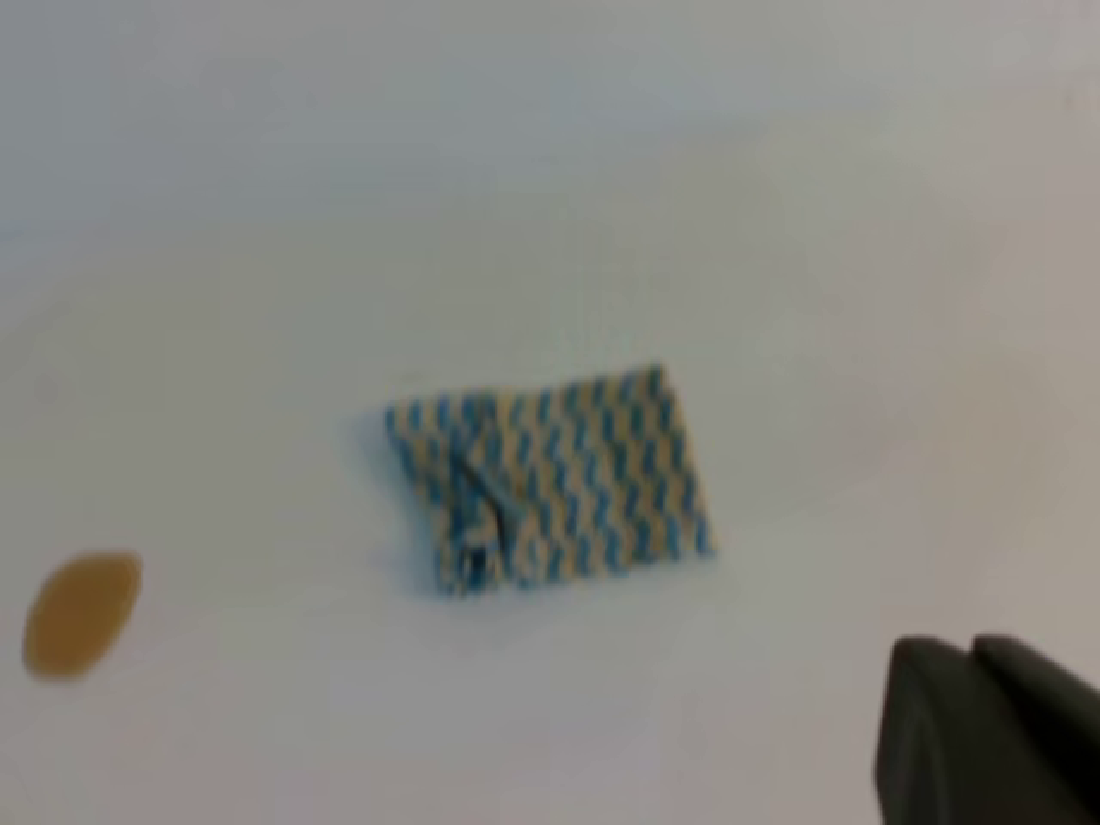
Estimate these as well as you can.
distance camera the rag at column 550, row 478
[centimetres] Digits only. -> 46.3
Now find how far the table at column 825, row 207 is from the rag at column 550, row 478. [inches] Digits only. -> 8.3
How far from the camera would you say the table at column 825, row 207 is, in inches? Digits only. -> 21.2
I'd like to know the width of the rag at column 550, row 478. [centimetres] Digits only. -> 12.2
